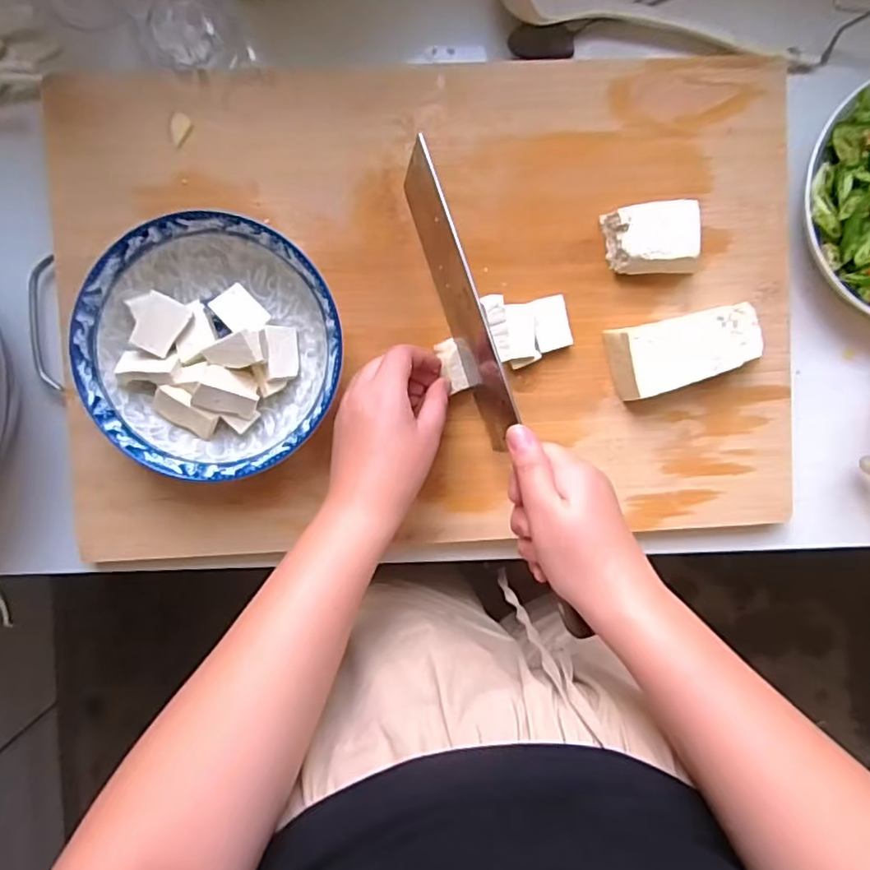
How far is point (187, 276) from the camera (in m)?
0.42
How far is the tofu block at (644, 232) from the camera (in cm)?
46.5
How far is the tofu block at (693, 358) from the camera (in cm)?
47.4
